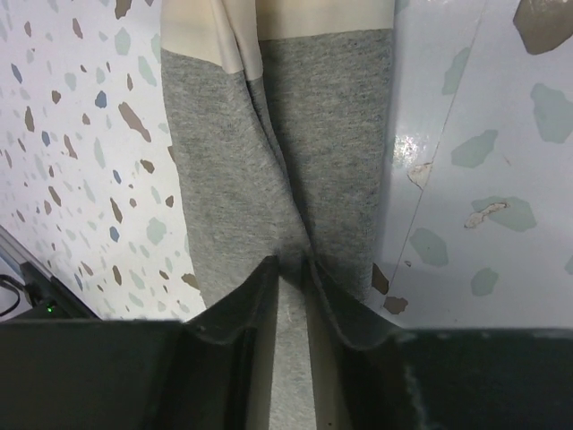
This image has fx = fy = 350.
Which one is closer up, the surface at (531, 306) or the grey cloth at (225, 161)? Answer in a sentence. -> Comparing the surface at (531, 306) and the grey cloth at (225, 161), the smaller distance from the camera belongs to the surface at (531, 306).
Give the depth of the surface at (287, 193) relative to the camera. Answer in a sentence. -> From the viewpoint of this photo, the surface at (287, 193) is 13.6 cm away.
Can you measure the grey cloth at (225, 161) to the surface at (393, 43)? Answer in a sentence. -> The straight-line distance between the grey cloth at (225, 161) and the surface at (393, 43) is 7.6 cm.
Judging from the image, how far is the surface at (41, 305) from the surface at (154, 155)? Answer in a sentence. -> The distance separating the surface at (41, 305) and the surface at (154, 155) is roughly 31.7 cm.
how much further is the surface at (154, 155) than the surface at (396, 42) from the cam
Answer in a sentence. -> Seen from the camera, the surface at (154, 155) lies further off than the surface at (396, 42) by about 9.5 cm.
If you measured straight from the surface at (396, 42) to the surface at (218, 313) with a ruler, what would you get? Answer in a sentence. -> The real-world distance between the surface at (396, 42) and the surface at (218, 313) is approximately 9.2 cm.
I'd like the distance from the camera to the surface at (393, 43). Answer in a sentence. -> Judging by eye, the surface at (393, 43) is 10.6 cm from the camera.
Compare the surface at (218, 313) with the surface at (41, 305): which one is closer to the camera? Answer in a sentence. -> Of the surface at (41, 305) and the surface at (218, 313), the one nearer the lens is the surface at (218, 313).
